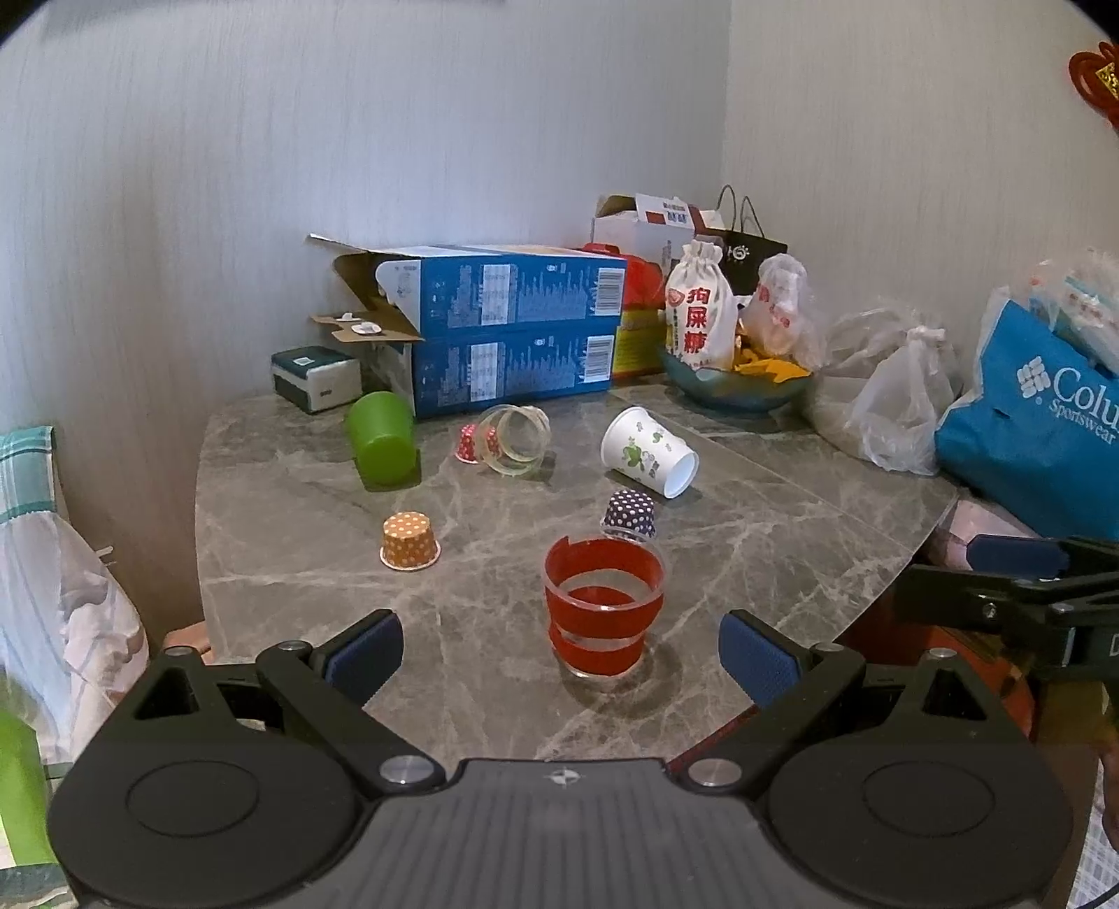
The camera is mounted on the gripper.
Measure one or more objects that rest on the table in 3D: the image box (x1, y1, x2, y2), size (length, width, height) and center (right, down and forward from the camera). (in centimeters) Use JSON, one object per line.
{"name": "clear cup with red stripes", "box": [542, 534, 669, 678], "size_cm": [6.8, 6.2, 7.0], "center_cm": [2.3, 9.4, 29.6]}

